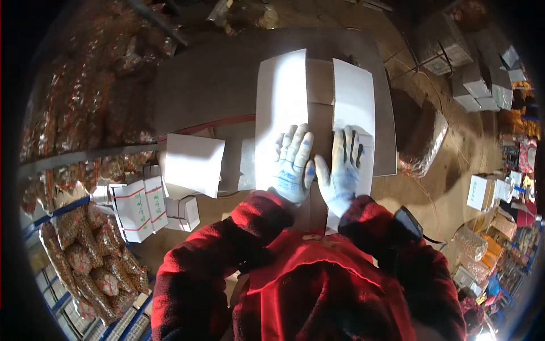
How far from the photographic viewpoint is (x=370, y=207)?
11.11 inches

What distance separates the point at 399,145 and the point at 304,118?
133.3cm

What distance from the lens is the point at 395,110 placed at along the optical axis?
3.877 ft

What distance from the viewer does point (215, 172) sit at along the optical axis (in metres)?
0.524

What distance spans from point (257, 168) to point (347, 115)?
222 millimetres

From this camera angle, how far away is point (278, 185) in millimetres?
323

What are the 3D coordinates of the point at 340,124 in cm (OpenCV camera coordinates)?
(11.6, -11.2, 32.1)

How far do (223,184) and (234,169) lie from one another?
0.069 m

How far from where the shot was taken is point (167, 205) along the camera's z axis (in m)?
1.189

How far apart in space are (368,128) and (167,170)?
0.663 metres

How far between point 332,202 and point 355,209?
0.044 metres

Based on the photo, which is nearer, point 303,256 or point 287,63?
point 303,256

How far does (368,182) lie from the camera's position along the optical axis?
370 millimetres

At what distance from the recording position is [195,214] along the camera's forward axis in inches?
53.50

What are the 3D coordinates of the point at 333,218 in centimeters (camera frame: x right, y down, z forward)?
(11.1, 8.3, 36.6)

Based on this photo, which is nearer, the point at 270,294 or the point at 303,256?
the point at 270,294

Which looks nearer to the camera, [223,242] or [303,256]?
[303,256]

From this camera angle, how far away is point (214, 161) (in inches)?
20.49

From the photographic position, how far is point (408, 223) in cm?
23.4

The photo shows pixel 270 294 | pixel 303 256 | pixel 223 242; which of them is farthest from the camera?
pixel 223 242

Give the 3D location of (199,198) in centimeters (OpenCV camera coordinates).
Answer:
(-70.6, 14.8, 136.7)

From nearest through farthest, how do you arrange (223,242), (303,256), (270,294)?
(270,294)
(303,256)
(223,242)

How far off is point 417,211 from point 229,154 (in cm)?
180.1
